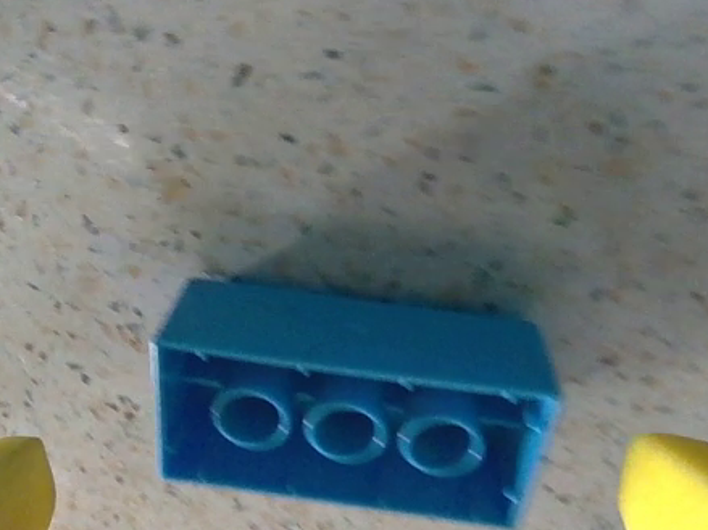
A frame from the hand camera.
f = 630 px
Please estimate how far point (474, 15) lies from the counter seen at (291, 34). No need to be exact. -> 3 cm
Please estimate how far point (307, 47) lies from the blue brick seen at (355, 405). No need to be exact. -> 6 cm
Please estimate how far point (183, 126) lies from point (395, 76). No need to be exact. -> 4 cm
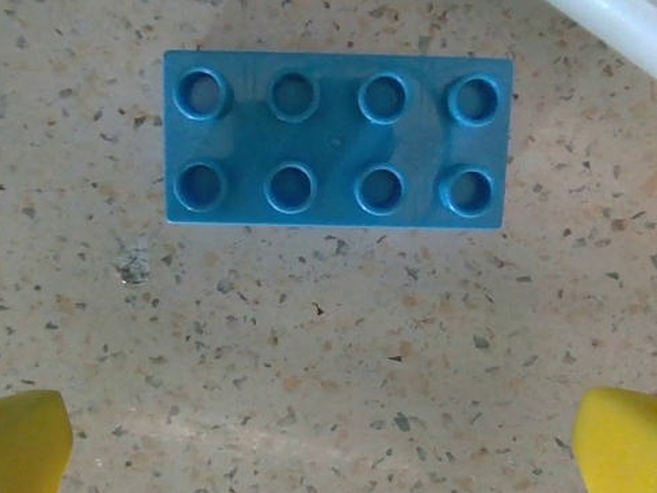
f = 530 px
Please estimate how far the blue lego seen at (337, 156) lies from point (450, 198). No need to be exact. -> 2 cm
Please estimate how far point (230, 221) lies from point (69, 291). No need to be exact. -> 5 cm
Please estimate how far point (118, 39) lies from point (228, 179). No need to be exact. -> 4 cm
